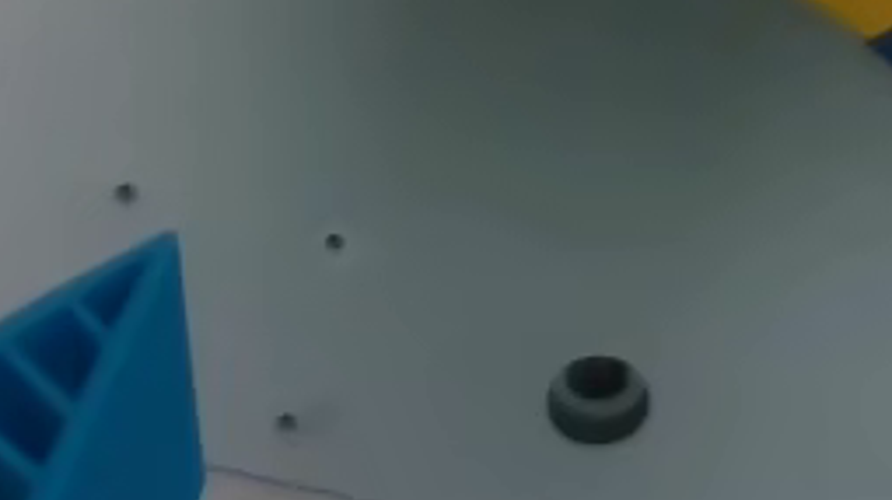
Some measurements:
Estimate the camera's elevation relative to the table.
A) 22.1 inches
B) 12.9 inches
B)
